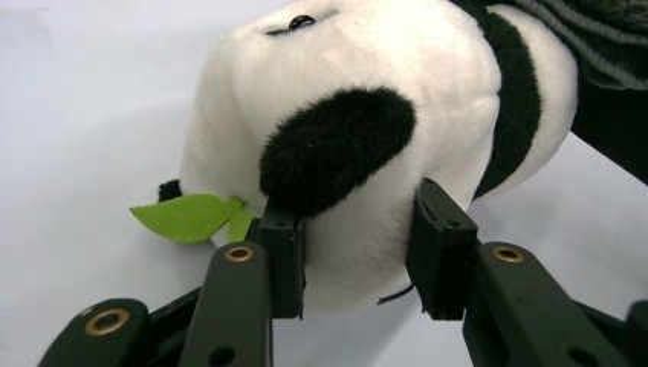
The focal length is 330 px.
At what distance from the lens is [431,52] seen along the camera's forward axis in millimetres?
110

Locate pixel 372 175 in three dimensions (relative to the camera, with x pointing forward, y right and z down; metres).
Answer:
(0.087, 0.013, -0.002)

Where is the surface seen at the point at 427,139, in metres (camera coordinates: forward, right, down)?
(0.092, 0.029, -0.012)

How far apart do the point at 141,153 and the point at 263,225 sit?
0.148 meters

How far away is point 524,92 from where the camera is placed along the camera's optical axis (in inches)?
5.53

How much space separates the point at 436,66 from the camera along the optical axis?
11.0cm

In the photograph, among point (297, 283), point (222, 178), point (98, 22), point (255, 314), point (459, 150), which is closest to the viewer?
point (255, 314)

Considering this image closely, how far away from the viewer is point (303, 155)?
3.24 inches

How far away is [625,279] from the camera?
0.282 metres

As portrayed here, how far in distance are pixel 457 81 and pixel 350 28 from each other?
41mm

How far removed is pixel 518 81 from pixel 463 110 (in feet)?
0.146

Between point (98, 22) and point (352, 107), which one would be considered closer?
point (352, 107)

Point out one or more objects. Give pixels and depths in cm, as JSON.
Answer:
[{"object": "white fur", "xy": [359, 69], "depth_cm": 9.8}, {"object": "green felt leaf", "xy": [187, 219], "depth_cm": 12.9}]

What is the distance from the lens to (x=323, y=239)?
0.093 metres

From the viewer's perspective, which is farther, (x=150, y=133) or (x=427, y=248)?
(x=150, y=133)

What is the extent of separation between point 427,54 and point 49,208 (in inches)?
7.02

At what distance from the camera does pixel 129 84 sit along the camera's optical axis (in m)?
0.218

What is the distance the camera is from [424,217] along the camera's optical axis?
84 millimetres
